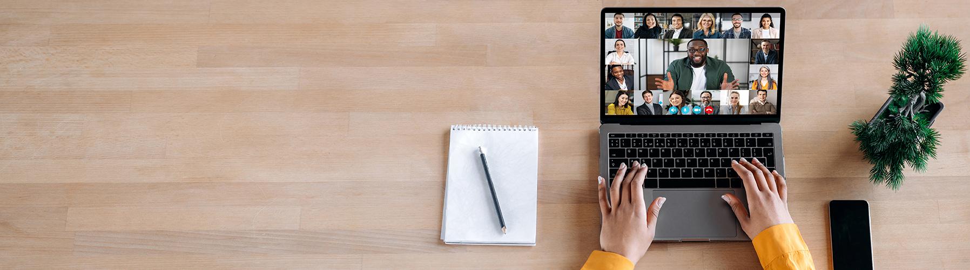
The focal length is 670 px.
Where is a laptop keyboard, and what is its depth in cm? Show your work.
Position in the image: (689, 157)
Edges: (610, 157), (773, 155)
Size in pixels = sqrt((773 - 610)^2 + (157 - 155)^2) = 163 px
Actual size ≈ 27.2 cm
Distance = focal length * actual size / size in pixels = 670 * 27.2 / 163 = 111.8 cm
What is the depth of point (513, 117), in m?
1.186
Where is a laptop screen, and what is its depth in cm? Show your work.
Position in the image: (691, 62)
Edges: (599, 66), (782, 60)
Size in pixels = sqrt((782 - 599)^2 + (66 - 60)^2) = 183 px
Actual size ≈ 30.1 cm
Distance = focal length * actual size / size in pixels = 670 * 30.1 / 183 = 110.2 cm
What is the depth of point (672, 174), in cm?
110.7
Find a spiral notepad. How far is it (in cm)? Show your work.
Position in the image: (505, 178)
Edges: (482, 244), (500, 125)
Size in pixels = sqrt((500 - 482)^2 + (244 - 125)^2) = 120 px
Actual size ≈ 20.7 cm
Distance = focal length * actual size / size in pixels = 670 * 20.7 / 120 = 115.6 cm
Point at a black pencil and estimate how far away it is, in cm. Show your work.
Position in the image: (493, 189)
Edges: (479, 147), (505, 233)
Size in pixels = sqrt((505 - 479)^2 + (233 - 147)^2) = 90 px
Actual size ≈ 15.6 cm
Distance = focal length * actual size / size in pixels = 670 * 15.6 / 90 = 116.1 cm
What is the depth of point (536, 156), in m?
1.161
